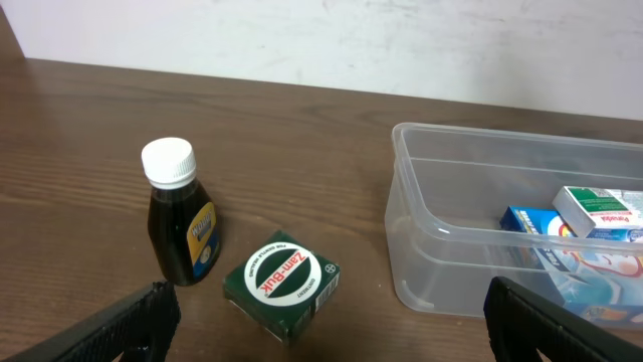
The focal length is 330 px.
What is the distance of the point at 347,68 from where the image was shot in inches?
22.12

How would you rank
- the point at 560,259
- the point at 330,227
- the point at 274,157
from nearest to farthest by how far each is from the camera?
the point at 560,259 < the point at 330,227 < the point at 274,157

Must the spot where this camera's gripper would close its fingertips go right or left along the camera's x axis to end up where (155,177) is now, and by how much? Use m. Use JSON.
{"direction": "left", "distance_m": 0.102}

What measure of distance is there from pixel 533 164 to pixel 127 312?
0.336 metres

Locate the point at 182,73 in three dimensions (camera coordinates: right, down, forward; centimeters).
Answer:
(-25.5, -19.4, 58.5)

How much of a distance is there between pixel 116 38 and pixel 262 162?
1.286ft

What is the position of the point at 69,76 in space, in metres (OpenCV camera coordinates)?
(-0.424, -0.175, 0.538)

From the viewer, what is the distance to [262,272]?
0.238 metres

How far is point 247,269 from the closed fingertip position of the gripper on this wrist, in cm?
15.7

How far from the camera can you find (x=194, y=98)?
0.514 meters

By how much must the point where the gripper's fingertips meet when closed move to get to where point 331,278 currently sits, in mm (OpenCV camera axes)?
(6, 37, 146)

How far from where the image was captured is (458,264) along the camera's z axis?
213 mm

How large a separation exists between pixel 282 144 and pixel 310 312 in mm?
248

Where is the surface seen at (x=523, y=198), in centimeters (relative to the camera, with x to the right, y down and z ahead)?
(20.0, 1.7, 32.5)

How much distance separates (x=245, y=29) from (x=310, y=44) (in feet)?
0.357

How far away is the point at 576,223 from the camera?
0.287 m

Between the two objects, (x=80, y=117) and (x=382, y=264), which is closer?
(x=382, y=264)

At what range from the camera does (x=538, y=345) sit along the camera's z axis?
0.238ft

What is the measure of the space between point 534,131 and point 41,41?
0.847 m

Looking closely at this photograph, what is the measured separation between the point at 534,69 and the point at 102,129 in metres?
0.664

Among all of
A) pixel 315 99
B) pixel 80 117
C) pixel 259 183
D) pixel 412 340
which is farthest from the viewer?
pixel 315 99

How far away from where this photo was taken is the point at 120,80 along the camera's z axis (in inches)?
21.29

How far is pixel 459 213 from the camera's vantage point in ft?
1.123

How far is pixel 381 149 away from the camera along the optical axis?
0.438 m

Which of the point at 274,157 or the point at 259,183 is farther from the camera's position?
the point at 274,157

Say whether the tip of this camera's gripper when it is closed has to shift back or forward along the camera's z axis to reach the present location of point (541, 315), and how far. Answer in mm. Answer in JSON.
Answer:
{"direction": "back", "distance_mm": 24}

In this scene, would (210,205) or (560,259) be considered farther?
(210,205)
